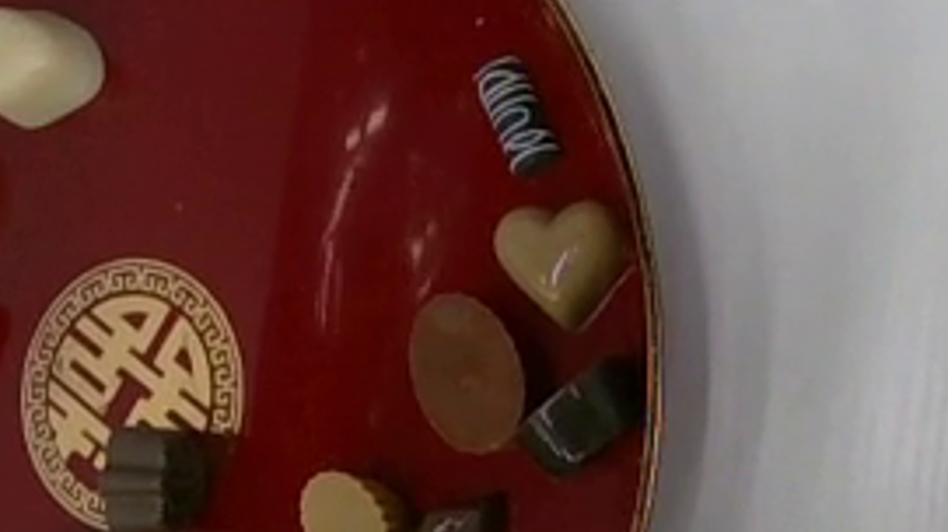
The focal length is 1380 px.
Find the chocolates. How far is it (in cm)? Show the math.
Location: (463, 365)
Edge pixels: (448, 297), (487, 453)
Apparent size = √((487 − 448)² + (453 − 297)²) = 161 px
Real size ≈ 3.5 cm
Depth = focal length × real size ÷ apparent size = 1380 × 3.5 ÷ 161 = 30.0 cm
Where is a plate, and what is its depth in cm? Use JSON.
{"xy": [271, 71], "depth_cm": 33.7}
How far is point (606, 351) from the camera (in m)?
0.301
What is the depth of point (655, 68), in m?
0.304
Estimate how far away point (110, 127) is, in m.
0.354
